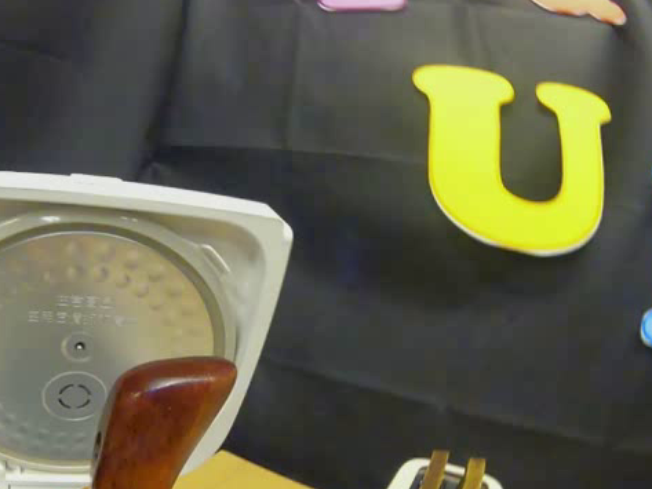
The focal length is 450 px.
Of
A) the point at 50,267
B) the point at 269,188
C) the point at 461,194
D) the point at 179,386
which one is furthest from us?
the point at 269,188

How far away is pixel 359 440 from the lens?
0.743 metres

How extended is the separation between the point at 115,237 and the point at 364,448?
70.5 centimetres

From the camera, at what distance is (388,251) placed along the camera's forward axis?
76.4 centimetres

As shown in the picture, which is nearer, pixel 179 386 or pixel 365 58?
pixel 179 386

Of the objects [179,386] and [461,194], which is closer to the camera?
[179,386]

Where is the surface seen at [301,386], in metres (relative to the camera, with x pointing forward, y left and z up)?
(0.769, 0.033, -0.283)

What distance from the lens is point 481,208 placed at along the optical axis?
0.653 m

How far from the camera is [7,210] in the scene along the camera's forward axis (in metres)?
0.166

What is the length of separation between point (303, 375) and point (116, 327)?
591 millimetres

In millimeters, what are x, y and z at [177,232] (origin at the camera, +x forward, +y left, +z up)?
(226, 78, 8)

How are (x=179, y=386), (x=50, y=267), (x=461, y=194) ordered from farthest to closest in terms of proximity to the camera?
(x=461, y=194) > (x=50, y=267) > (x=179, y=386)

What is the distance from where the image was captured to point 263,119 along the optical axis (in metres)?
0.838

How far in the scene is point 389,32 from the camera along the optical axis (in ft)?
2.623

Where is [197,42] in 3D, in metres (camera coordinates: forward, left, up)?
(0.902, 0.235, 0.531)

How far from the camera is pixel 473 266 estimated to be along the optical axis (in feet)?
2.390

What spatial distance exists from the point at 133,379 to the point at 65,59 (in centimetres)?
87.0

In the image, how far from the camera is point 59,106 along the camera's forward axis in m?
0.698

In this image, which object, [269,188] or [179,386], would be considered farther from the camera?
[269,188]

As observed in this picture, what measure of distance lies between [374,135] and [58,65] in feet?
1.973

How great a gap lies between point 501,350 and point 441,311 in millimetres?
131

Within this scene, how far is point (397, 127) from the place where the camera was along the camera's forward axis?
0.778 metres

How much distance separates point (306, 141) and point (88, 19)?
0.520m
